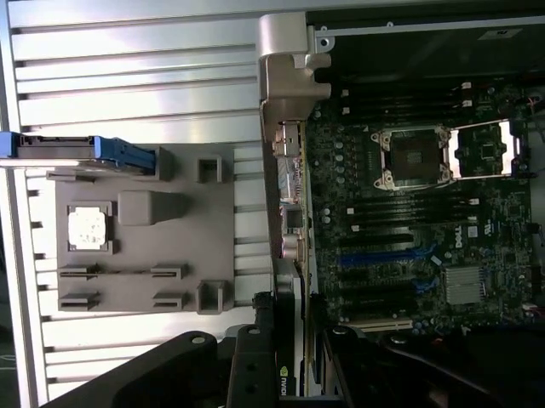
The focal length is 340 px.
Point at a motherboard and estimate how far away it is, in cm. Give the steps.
Pixel: (422, 227)
Endpoints: (419, 83), (426, 332)
Size in the image = √((426 − 419)² + (332 − 83)²) = 249 px
Real size ≈ 30.1 cm
Distance from the camera = focal length × real size ÷ size in the image = 340 × 30.1 ÷ 249 = 41.1 cm
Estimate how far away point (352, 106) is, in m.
0.391
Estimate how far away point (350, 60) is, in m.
0.317
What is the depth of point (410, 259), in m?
0.403
